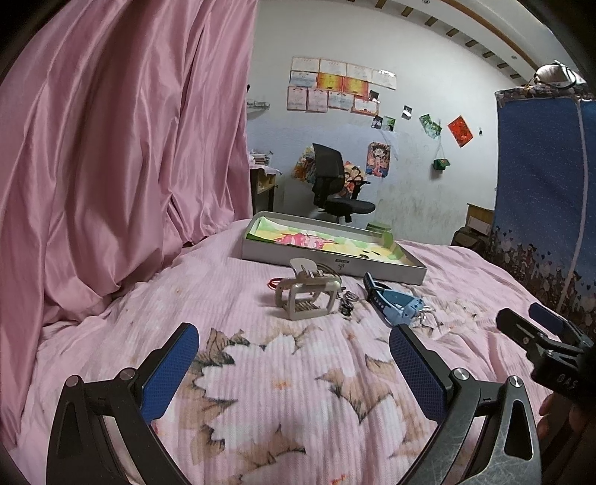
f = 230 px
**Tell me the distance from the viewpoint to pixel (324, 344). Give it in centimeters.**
18.2 cm

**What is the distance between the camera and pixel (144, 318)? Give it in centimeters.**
19.3 cm

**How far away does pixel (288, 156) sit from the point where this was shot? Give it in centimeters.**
212.6 cm

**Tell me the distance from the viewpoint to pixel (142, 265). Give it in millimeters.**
406 mm

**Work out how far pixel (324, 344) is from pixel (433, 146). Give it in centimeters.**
274.0 cm

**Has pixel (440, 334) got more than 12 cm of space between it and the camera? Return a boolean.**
true

